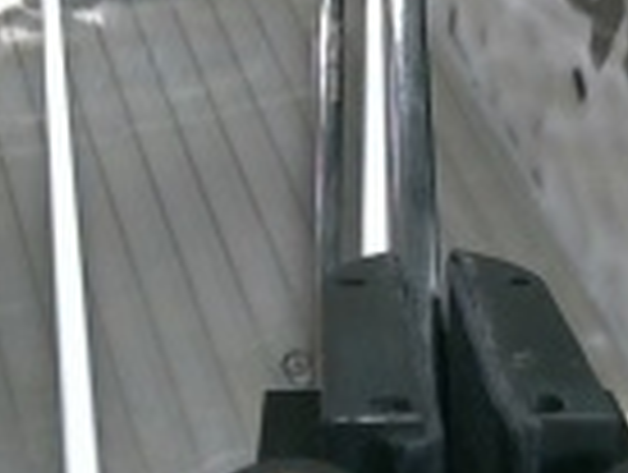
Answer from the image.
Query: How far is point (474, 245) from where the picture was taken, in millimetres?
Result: 234 mm.
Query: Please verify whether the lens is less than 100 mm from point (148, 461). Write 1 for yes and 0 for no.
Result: 0
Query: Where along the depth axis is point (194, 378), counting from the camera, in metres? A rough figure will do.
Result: It's 0.20 m away.
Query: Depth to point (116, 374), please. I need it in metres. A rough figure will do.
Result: I'd say 0.20 m.
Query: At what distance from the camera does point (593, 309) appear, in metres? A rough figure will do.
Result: 0.23 m from the camera.
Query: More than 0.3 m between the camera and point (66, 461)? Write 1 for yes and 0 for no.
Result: 0
